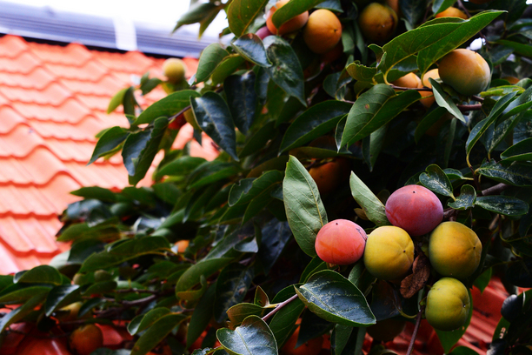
What's the grasp width for the ripe orange persimmon at pixel x=322, y=31? 63 millimetres
How long is the green leaf at pixel x=432, y=41, as best you can tell? 148 millimetres
Give the depth of the green leaf at pixel x=432, y=41 relative to the camera. 706 millimetres
From where this photo was taken, how far away is the ripe orange persimmon at pixel x=322, y=31? 895 millimetres
